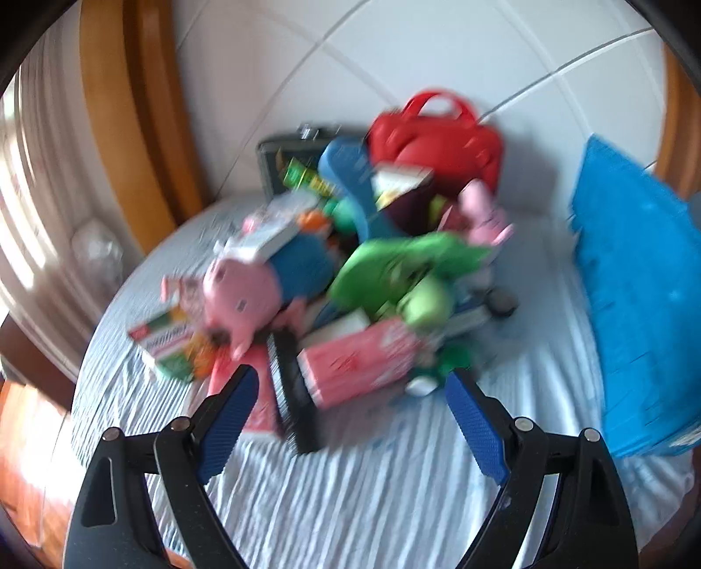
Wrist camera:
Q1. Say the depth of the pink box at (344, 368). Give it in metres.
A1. Around 0.264 metres.

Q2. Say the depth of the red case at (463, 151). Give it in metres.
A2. Around 0.442 metres.

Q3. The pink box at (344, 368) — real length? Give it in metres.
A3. Around 0.125 metres, longest side.

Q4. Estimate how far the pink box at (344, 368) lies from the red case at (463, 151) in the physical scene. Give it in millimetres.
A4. About 461 millimetres apart.

